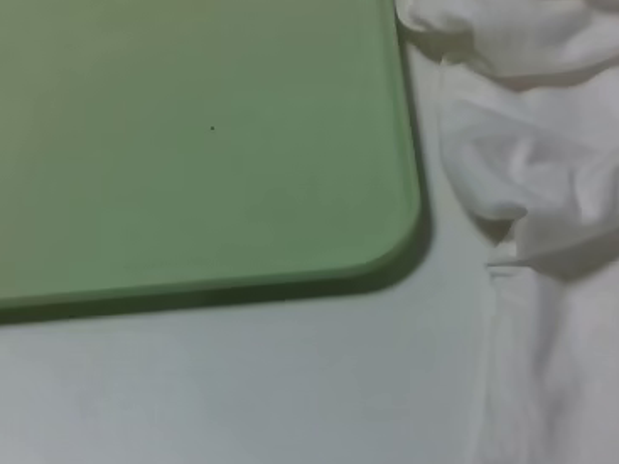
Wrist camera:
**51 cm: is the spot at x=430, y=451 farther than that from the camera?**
no

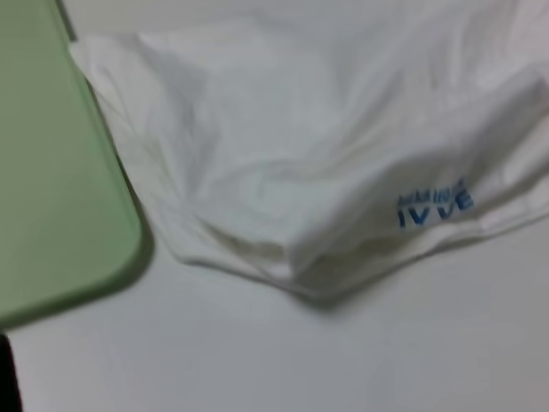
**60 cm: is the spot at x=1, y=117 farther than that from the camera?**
no

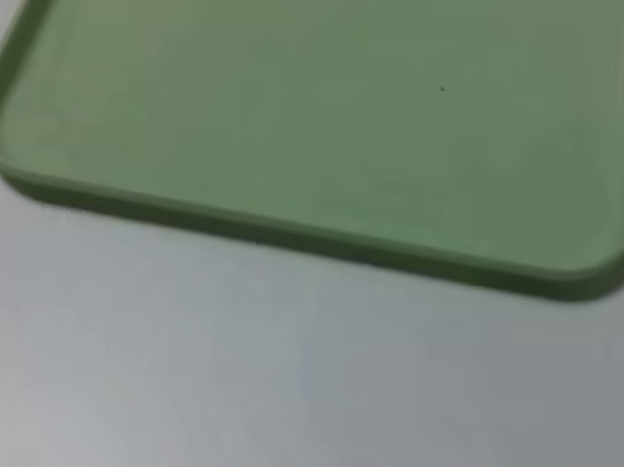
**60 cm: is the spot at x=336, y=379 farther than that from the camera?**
no

